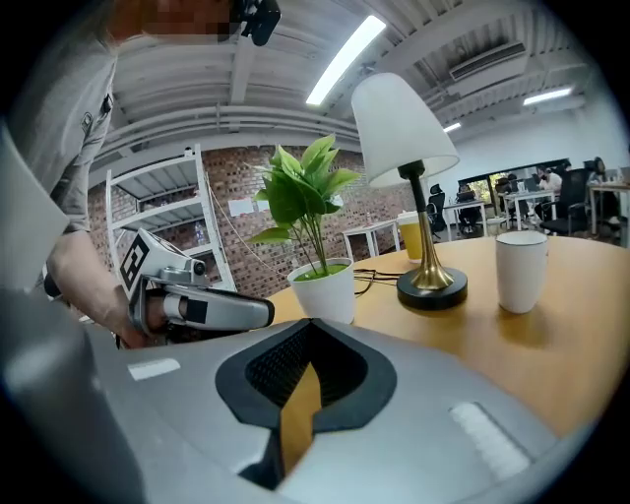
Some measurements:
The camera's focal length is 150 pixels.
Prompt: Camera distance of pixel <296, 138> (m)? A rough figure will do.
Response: 2.3

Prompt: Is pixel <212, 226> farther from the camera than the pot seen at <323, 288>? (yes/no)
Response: Yes

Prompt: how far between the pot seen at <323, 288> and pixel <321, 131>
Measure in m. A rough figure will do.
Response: 2.9

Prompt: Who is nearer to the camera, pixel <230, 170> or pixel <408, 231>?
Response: pixel <408, 231>

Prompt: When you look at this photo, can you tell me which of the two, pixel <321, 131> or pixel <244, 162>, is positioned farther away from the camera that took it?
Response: pixel <321, 131>

